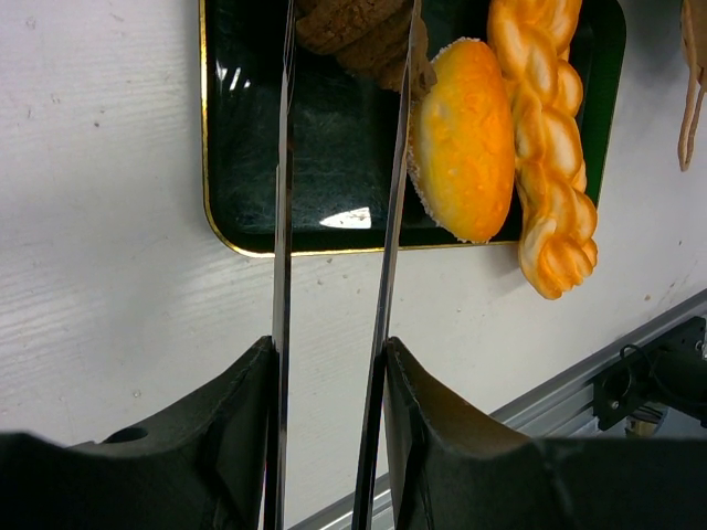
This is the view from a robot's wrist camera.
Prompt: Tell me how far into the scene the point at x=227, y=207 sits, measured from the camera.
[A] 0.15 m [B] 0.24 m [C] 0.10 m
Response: B

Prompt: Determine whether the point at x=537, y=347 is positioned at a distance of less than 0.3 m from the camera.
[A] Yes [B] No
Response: B

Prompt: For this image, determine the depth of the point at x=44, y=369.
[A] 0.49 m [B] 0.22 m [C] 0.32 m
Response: B

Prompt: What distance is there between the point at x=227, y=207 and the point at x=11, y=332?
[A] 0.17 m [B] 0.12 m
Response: B

